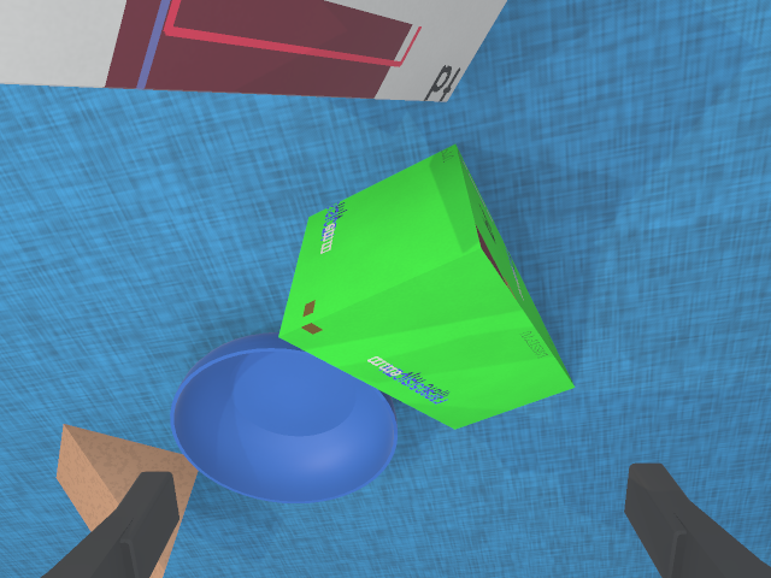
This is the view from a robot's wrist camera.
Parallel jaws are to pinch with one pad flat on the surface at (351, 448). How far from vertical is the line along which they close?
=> Approx. 42°
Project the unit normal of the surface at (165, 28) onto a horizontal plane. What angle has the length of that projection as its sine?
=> Approx. 56°
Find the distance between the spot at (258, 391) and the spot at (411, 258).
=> Approx. 0.13m
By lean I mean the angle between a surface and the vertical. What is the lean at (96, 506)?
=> Approx. 49°
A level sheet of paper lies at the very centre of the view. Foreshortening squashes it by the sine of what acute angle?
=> Approx. 55°
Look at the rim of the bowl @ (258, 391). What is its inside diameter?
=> Approx. 0.09m
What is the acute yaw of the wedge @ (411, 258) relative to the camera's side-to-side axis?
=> Approx. 62°
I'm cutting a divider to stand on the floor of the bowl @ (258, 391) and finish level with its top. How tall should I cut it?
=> Approx. 0.02m
